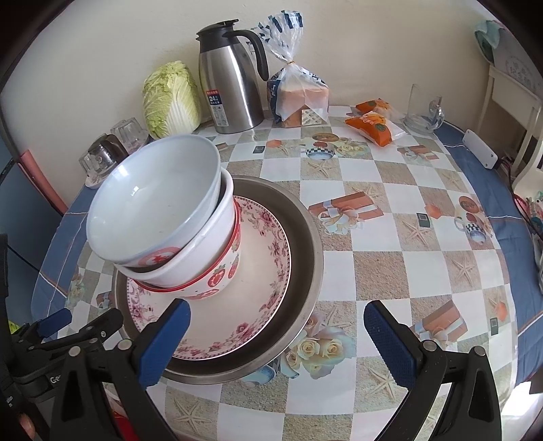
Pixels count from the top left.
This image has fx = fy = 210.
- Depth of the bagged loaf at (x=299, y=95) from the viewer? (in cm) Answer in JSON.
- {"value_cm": 33.4}
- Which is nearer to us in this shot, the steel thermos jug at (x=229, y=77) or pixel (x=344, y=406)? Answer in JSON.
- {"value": "pixel (x=344, y=406)"}
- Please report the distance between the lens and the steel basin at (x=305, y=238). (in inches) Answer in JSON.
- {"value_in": 7.6}
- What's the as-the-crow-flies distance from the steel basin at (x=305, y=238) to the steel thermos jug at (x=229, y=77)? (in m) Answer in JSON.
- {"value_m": 0.386}
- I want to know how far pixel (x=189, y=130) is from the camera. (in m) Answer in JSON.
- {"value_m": 0.442}
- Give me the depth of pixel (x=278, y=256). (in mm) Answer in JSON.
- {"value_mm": 198}
